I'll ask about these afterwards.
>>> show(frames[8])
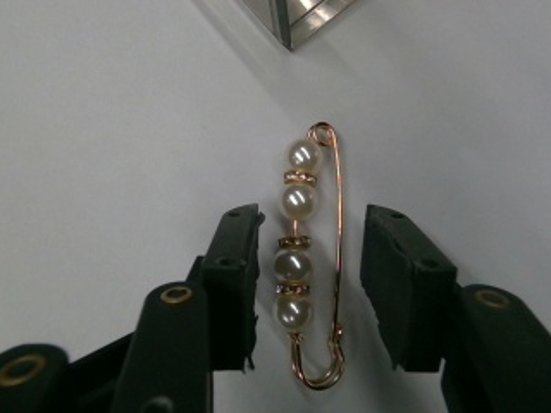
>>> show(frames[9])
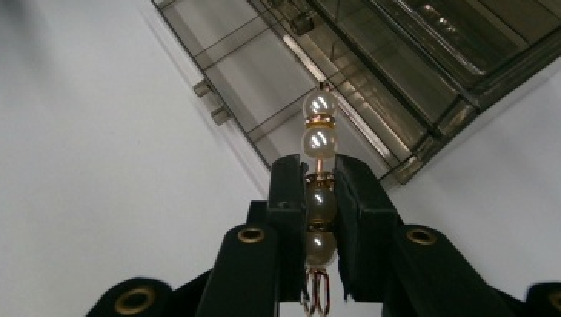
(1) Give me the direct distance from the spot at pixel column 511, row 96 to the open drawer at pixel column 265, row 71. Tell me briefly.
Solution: Around 17.1 centimeters.
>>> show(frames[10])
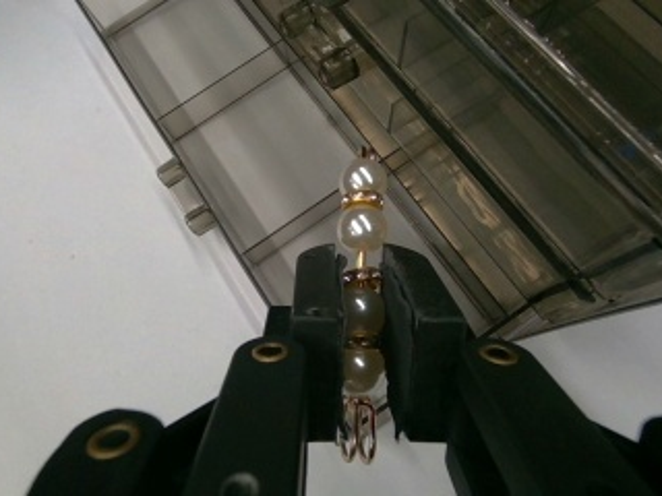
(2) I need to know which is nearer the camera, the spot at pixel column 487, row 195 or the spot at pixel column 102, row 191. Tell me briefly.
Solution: The spot at pixel column 487, row 195.
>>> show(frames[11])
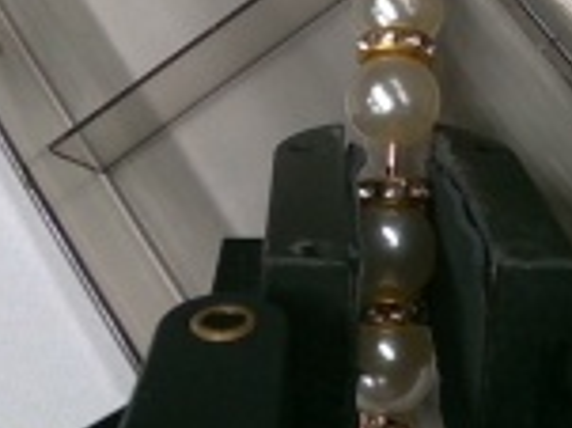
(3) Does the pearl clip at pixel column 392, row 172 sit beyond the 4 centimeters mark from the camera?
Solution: Yes.
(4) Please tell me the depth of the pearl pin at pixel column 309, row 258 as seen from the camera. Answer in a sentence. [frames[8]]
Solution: I'd estimate 10.5 centimeters.
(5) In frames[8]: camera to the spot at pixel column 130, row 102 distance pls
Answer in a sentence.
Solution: It's roughly 12.4 centimeters from the lens.
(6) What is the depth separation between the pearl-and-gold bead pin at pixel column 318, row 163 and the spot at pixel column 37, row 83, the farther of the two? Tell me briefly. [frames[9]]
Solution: 17.6 centimeters more distance.
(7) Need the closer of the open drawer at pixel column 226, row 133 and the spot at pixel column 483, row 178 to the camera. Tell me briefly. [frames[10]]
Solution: The spot at pixel column 483, row 178.
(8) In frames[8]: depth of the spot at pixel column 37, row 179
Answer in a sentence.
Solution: Its depth is about 12.1 centimeters.
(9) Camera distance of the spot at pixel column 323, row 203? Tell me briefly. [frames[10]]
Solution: Depth: 19.1 centimeters.
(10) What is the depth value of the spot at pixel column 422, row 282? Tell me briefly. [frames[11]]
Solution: 8.9 centimeters from the camera.
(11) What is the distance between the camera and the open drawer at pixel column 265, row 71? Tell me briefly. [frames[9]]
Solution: Estimated at 24.6 centimeters.
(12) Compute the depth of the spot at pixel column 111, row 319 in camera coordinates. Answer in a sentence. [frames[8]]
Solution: The spot at pixel column 111, row 319 sits about 11.1 centimeters away.
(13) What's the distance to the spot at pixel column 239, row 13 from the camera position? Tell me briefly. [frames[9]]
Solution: Looks like 26.6 centimeters.
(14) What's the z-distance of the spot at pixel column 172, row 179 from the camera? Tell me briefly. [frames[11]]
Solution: Around 12.2 centimeters.
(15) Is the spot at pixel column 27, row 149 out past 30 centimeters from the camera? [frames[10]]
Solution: No.
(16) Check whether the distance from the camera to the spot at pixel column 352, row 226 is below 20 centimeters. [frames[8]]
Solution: Yes.
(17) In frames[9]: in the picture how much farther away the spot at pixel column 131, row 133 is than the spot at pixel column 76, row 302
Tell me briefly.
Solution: Just about 3.5 centimeters.
